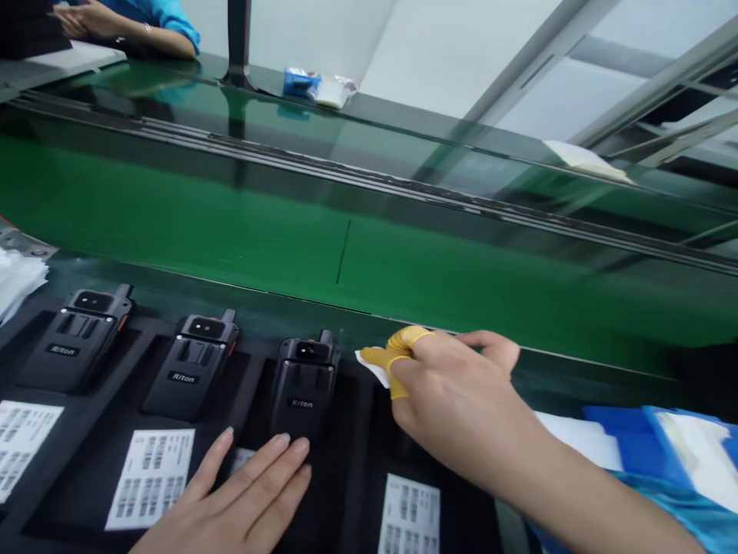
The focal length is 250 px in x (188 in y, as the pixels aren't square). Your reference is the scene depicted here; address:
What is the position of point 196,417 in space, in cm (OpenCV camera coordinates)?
(-15.1, 17.0, 18.3)

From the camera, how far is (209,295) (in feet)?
0.89

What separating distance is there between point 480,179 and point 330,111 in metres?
1.64

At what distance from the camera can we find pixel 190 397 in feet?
0.59

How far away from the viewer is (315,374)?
22.9 cm

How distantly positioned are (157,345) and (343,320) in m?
0.23

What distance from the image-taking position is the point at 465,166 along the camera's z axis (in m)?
2.31

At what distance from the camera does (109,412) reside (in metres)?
0.15

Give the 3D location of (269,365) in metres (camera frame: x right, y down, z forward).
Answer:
(-0.100, 0.121, 0.236)

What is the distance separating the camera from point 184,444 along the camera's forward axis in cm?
17.6

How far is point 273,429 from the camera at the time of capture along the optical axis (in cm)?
20.1

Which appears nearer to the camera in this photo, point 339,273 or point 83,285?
point 83,285

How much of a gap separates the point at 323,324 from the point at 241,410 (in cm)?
15.5

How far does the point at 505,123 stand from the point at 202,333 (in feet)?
7.05

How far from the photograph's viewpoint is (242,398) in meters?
0.20

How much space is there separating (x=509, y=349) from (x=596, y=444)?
0.958ft

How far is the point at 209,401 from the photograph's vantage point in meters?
0.19

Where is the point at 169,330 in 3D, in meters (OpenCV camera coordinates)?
(-0.202, 0.076, 0.206)

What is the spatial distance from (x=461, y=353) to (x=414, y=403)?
0.175 ft
